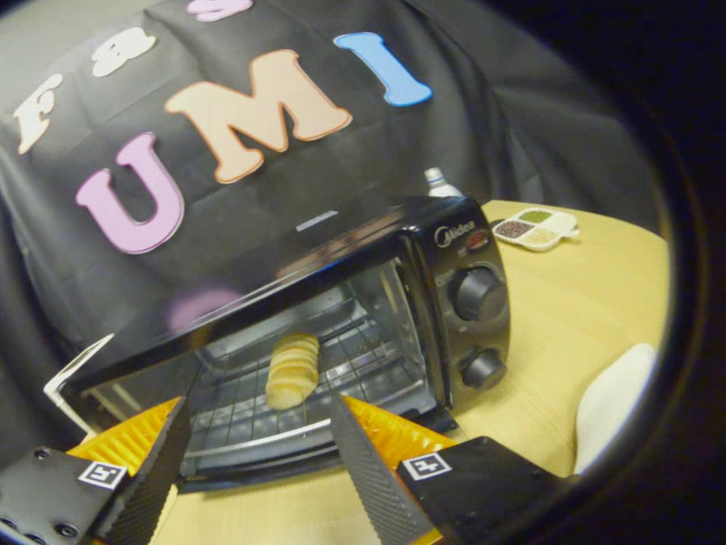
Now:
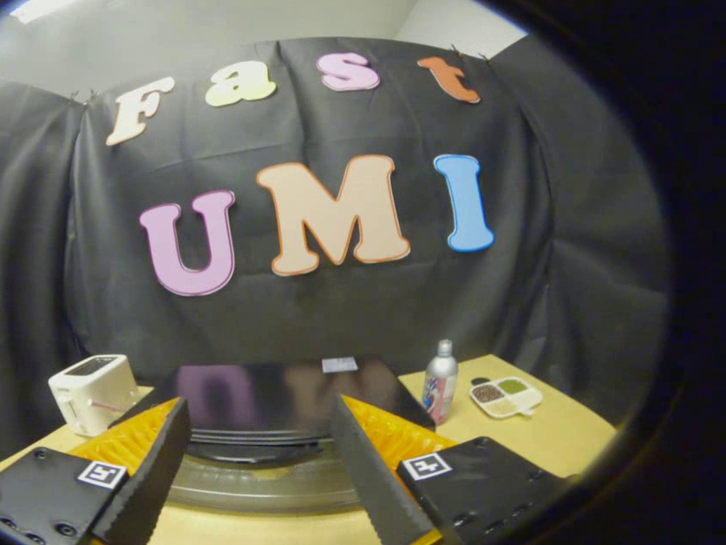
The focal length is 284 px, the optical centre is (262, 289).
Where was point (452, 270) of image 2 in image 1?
[404, 125]
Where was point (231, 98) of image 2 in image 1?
[117, 63]
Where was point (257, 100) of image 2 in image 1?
[141, 54]
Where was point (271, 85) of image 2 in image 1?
[151, 38]
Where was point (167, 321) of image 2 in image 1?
[145, 285]
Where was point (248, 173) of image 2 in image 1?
[157, 109]
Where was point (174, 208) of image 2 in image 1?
[103, 173]
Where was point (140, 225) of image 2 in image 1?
[79, 205]
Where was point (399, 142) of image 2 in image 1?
[292, 37]
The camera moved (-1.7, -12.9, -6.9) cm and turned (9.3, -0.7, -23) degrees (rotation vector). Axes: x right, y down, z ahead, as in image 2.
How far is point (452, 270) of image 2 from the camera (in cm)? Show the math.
Match in image 1: (404, 125)
Lens distortion: too large to triangulate
Estimated depth ≈ 61.5 cm
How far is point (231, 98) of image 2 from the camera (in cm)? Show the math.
Match in image 1: (117, 63)
Lens distortion: too large to triangulate
Estimated depth ≈ 67.6 cm
